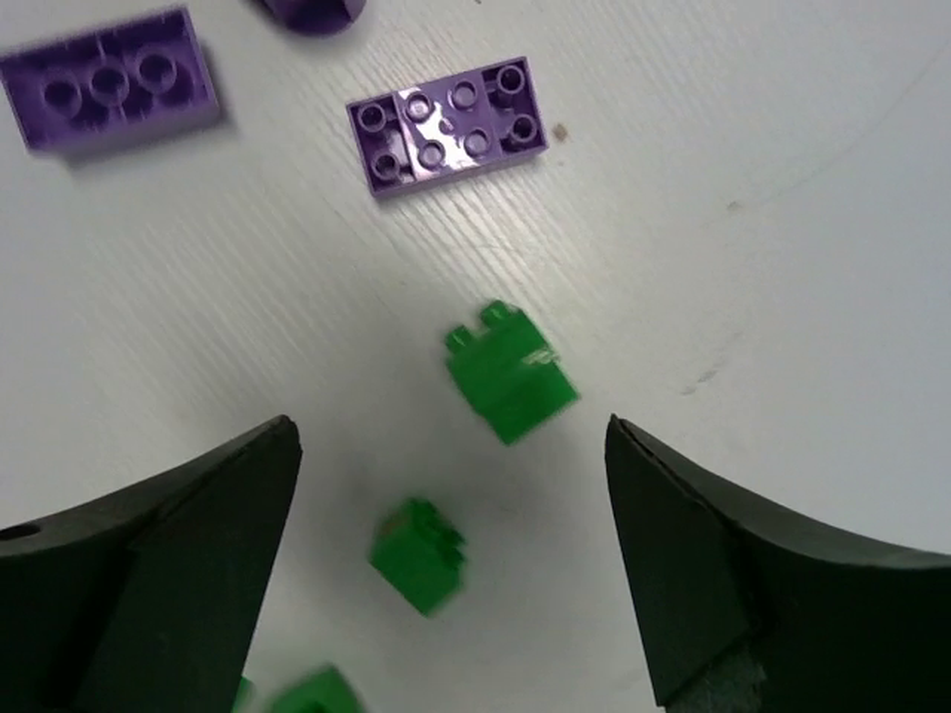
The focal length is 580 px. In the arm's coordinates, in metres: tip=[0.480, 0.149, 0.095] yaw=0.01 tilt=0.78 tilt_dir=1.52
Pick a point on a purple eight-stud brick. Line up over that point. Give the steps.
Purple eight-stud brick: at (446, 127)
Going straight down, the gripper lands at: (448, 385)
Gap right in the picture ≈ -0.002 m
Gap up in the picture ≈ 0.091 m
Picture right, in the arm's axes = (cos(yaw), sin(yaw)) = (cos(0.01), sin(0.01)) = (1.000, 0.010)
Picture up, in the arm's axes = (-sin(yaw), cos(yaw)) = (-0.010, 1.000)
Move = gap right × picture right + gap up × picture up = -0.002 × (1.000, 0.010) + 0.091 × (-0.010, 1.000) = (-0.003, 0.091) m
Goal = tip + move = (0.480, 0.149) + (-0.003, 0.091) = (0.477, 0.240) m
Distance to move = √((-0.003)² + 0.091²) = 0.091 m
Already lined up (within 0.02 m)? 0.091 ≥ 0.02, so no
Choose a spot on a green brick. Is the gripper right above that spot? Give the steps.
Green brick: at (510, 372)
Going straight down, the gripper lands at: (448, 385)
Gap right in the picture ≈ 0.019 m
Gap up in the picture ≈ 0.010 m
Picture right, in the arm's axes = (cos(yaw), sin(yaw)) = (cos(0.01), sin(0.01)) = (1.000, 0.010)
Picture up, in the arm's axes = (-sin(yaw), cos(yaw)) = (-0.010, 1.000)
Move = gap right × picture right + gap up × picture up = 0.019 × (1.000, 0.010) + 0.010 × (-0.010, 1.000) = (0.019, 0.010) m
Goal = tip + move = (0.480, 0.149) + (0.019, 0.010) = (0.499, 0.159) m
Distance to move = √(0.019² + 0.010²) = 0.021 m
Lined up (within 0.02 m)? 0.021 ≥ 0.02, so no
